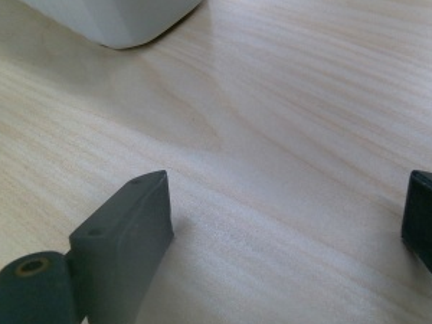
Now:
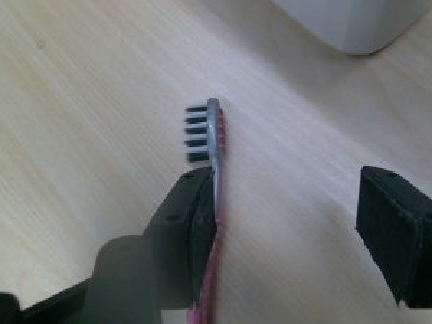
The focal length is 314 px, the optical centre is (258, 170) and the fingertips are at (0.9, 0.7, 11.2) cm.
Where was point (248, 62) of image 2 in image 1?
[10, 69]
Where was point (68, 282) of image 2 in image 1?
out of view
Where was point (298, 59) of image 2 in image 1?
[68, 61]
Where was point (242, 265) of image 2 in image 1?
out of view
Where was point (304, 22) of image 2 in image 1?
[72, 26]
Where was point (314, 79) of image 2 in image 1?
[83, 76]
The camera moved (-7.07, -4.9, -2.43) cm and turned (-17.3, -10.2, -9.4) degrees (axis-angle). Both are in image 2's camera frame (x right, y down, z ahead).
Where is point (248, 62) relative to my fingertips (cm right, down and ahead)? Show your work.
Match in image 1: (10, 69)
Lens distortion: small
Without the rotation = (10, 69) rotated by (17.3, 10.2, 9.4) degrees = (86, -69)
Disparity in x = 86 - 248 = -162 px
Pixels from centre = 86 - 258 = -172 px
Depth = (focal length * move right - pixels from centre * move ahead) / disparity = (314 * (-7.07) - (-172) * (-2.43)) / (-162) = (-2219.98 - 417.96) / (-162) = -2637.94 / (-162) = 16.3 cm
Right of the camera = (x - centre x) * depth / focal length = (248 - 258) * 16.3 / 314 = -0.5 cm
Down from the camera = (y - centre y) * depth / focal length = (62 - 170) * 16.3 / 314 = -5.6 cm
Offset = (right, down, depth) - fingertips = (-0.5, -5.6, 16.3) - (0.9, 0.7, 11.2) = (-1.4, -6.3, 5.1) cm
Between the fingers? no
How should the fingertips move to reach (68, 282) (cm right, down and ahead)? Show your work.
Match in image 1: out of view, so can't triangulate
Estimated depth ~ 14.6 cm
Right of the camera = (x - centre x) * depth / focal length = (68 - 258) * 14.6 / 314 = -8.8 cm
Down from the camera = (y - centre y) * depth / focal length = (282 - 170) * 14.6 / 314 = 5.2 cm
Offset = (right, down, depth) - fingertips = (-8.8, 5.2, 14.6) - (0.9, 0.7, 11.2) = (-9.7, 4.5, 3.4) cm
Between the fingers? no
